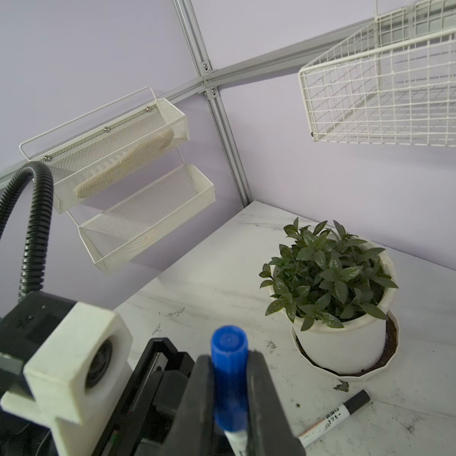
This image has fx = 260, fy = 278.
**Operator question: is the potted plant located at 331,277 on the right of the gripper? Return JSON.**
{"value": true}

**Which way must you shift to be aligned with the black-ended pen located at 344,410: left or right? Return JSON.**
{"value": "right"}

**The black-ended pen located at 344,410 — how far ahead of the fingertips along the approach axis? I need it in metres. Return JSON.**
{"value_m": 0.135}

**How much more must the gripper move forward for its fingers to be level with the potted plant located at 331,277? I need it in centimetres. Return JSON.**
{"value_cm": 16.5}

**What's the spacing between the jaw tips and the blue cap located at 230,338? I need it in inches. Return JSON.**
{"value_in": 0.6}

